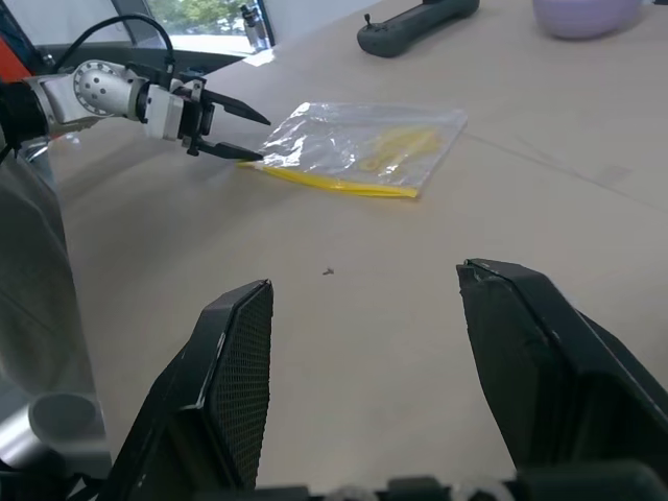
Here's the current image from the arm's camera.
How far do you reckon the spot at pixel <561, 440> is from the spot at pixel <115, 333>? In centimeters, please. 31.5
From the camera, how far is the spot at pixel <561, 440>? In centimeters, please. 6.4
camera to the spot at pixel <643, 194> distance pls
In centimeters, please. 28.0
